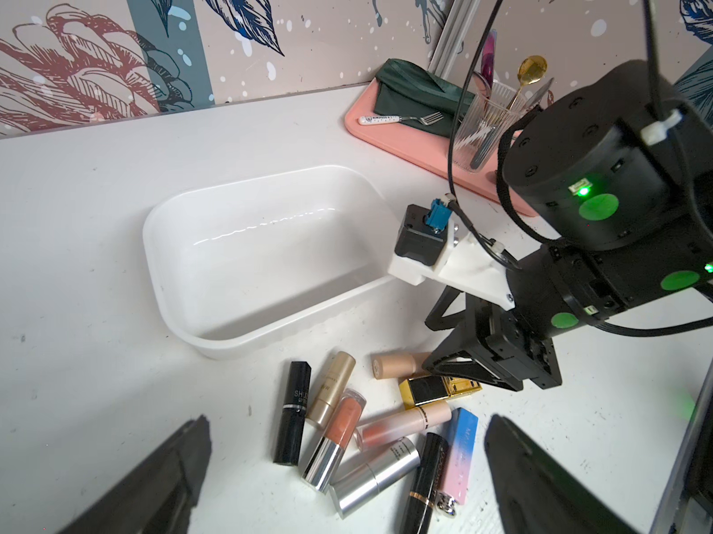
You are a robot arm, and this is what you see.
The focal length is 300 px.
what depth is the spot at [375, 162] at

0.495 metres

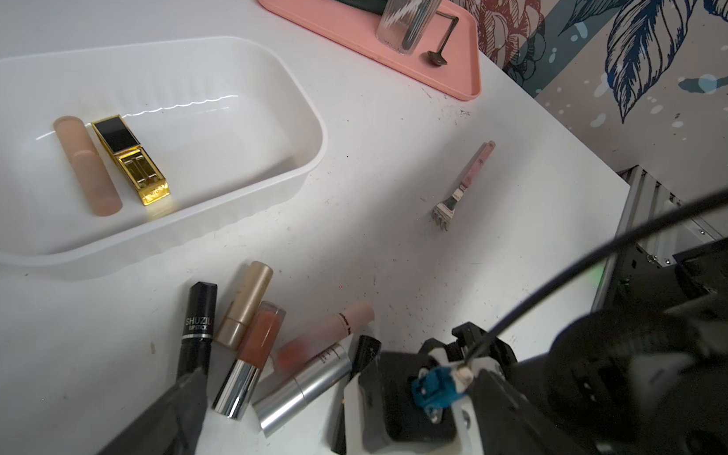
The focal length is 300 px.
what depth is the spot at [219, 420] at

0.204 metres

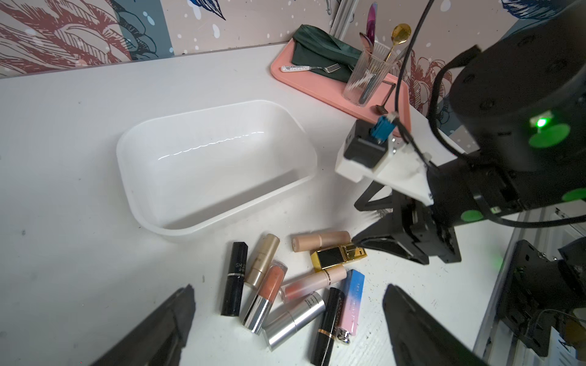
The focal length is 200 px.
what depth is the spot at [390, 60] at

0.454 metres

